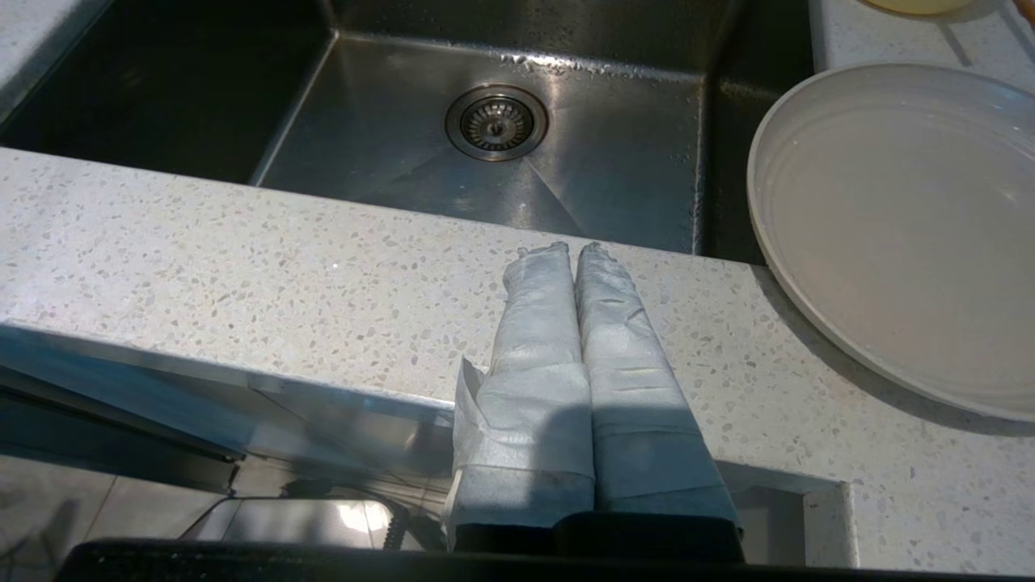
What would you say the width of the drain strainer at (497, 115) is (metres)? 0.113
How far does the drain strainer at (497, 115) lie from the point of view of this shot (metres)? 0.586
